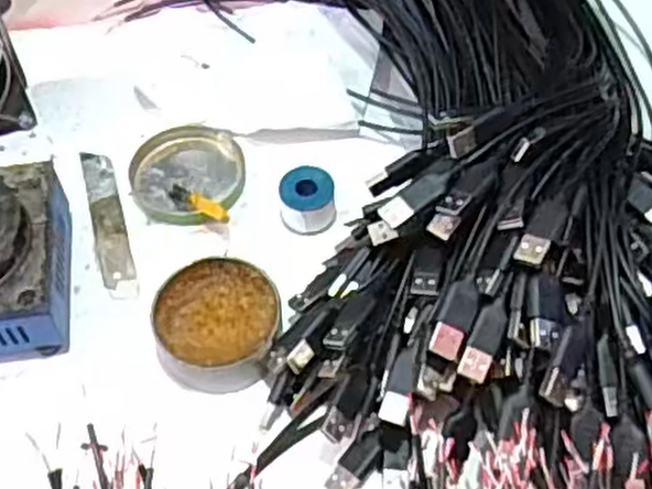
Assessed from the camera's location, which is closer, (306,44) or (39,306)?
(39,306)

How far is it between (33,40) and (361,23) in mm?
220

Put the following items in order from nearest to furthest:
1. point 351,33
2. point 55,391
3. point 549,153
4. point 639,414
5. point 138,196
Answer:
point 639,414
point 549,153
point 55,391
point 138,196
point 351,33

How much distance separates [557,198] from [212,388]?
18.8cm

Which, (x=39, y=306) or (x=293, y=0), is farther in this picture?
(x=293, y=0)

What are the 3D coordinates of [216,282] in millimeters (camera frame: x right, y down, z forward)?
(-56, 20, 441)

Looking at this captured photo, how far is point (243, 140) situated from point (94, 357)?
0.507 feet

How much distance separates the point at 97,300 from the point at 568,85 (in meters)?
0.271

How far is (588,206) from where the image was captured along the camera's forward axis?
382 millimetres

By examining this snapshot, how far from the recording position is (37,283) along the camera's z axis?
1.353 ft

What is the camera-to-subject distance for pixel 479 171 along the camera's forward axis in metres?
0.396

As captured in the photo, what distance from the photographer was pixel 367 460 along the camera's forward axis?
396 mm

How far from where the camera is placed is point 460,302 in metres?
0.364

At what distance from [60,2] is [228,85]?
0.541 ft

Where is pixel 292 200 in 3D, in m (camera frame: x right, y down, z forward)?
(-0.018, -0.024, 0.471)

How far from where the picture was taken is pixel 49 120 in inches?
20.80

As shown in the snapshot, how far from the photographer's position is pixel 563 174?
38.9 centimetres

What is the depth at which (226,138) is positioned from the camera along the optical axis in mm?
507

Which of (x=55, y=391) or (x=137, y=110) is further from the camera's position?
(x=137, y=110)

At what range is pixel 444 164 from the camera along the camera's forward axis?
15.95 inches

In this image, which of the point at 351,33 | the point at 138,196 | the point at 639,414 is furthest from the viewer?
the point at 351,33

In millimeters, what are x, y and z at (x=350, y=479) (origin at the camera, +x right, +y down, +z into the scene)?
(11, 107, 392)

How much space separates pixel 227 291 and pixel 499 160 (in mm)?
151
